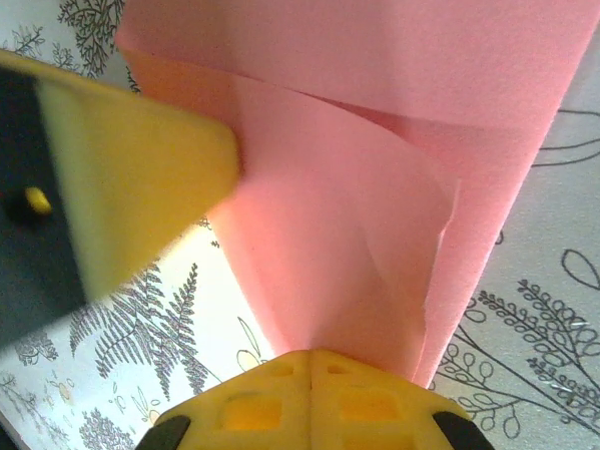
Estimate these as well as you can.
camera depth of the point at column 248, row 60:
3.1 in
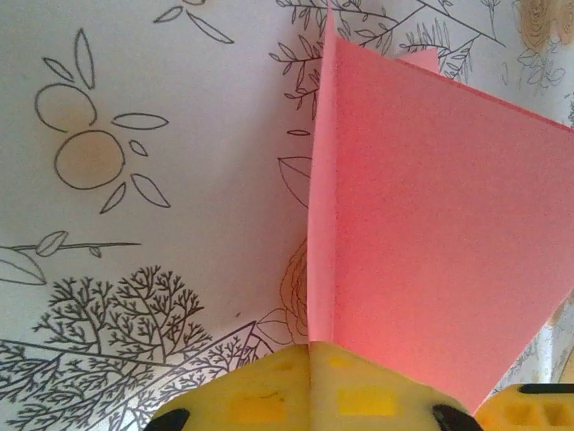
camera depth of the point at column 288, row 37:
3.9 in
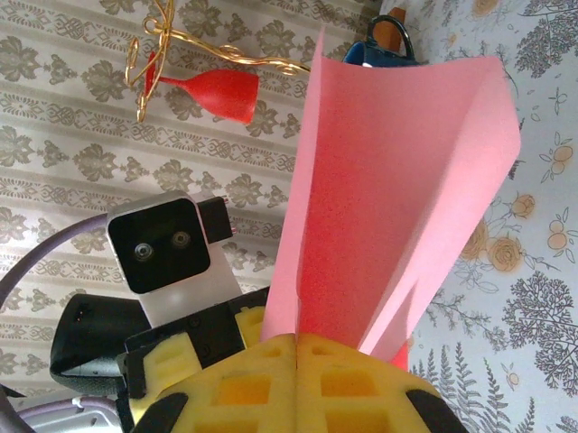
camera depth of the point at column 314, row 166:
4.5 in
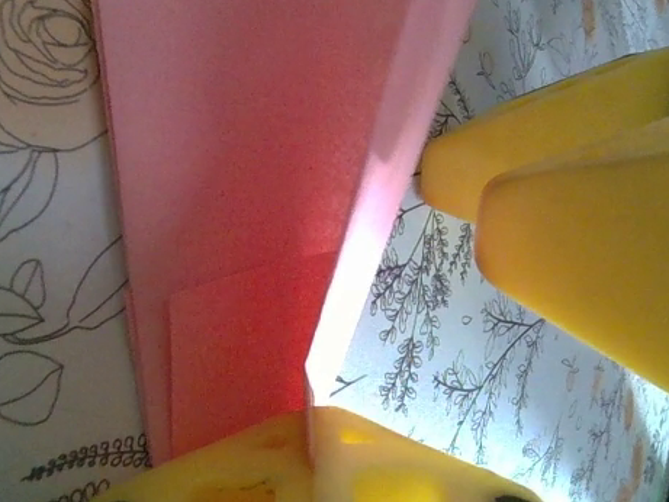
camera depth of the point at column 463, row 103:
6.2 in
